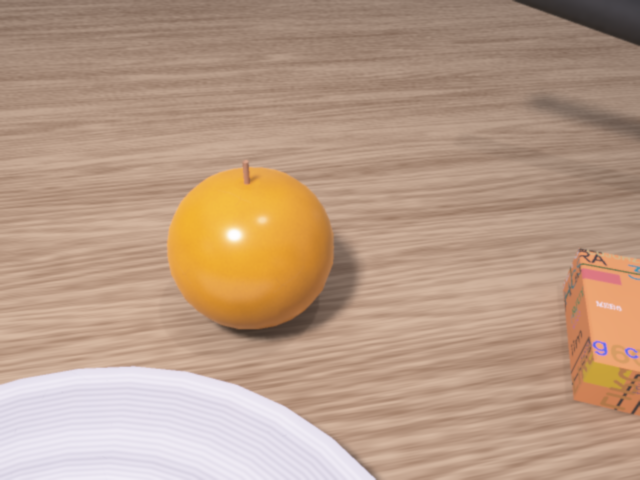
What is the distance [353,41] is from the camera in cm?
57.4

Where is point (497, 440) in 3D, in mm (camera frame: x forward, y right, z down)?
(204, 69, 78)

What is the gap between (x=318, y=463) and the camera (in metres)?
0.178

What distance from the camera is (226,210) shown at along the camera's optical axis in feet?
0.680

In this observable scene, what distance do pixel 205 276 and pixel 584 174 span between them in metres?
0.282

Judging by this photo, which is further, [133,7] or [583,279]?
[133,7]

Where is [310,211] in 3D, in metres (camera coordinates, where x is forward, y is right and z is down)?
(0.220, -0.004, -0.012)

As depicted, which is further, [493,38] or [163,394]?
[493,38]

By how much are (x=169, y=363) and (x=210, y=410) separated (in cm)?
4.5

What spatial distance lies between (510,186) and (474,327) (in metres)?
0.136

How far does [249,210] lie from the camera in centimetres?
20.7

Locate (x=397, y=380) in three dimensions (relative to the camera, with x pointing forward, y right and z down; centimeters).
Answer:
(22.5, 3.3, 6.0)

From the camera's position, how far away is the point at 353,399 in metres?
0.217

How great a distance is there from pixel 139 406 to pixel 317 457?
0.070 m

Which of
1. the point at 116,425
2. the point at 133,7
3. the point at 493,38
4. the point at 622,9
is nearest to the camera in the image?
the point at 116,425

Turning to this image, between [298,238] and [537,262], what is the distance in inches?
5.92

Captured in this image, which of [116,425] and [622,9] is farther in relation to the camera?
[622,9]

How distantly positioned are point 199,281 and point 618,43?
23.03 inches

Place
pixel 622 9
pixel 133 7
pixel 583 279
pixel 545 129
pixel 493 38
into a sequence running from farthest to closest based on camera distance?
pixel 133 7 > pixel 493 38 > pixel 545 129 > pixel 622 9 > pixel 583 279

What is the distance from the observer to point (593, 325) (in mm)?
216

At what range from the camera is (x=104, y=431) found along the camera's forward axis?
19.0 cm

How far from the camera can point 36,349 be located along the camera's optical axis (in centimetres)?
23.5

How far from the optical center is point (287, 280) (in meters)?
0.210
